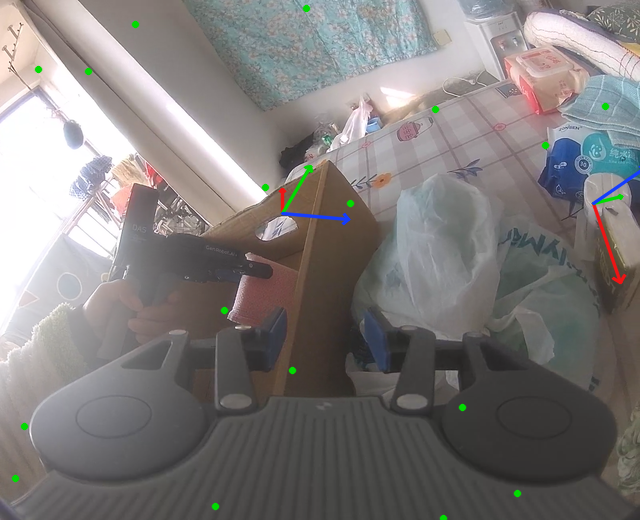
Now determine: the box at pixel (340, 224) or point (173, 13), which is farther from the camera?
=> Point (173, 13)
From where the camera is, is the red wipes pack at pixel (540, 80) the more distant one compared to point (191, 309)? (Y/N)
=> N
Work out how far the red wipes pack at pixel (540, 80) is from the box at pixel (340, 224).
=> 355 millimetres
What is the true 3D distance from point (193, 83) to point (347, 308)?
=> 1724 millimetres
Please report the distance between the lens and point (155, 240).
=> 279 millimetres
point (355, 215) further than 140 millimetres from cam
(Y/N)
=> Y
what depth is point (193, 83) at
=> 1436 millimetres
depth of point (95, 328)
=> 237 millimetres
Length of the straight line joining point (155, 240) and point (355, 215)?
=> 227 millimetres
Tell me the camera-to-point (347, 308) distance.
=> 267 millimetres
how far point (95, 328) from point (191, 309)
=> 189 millimetres
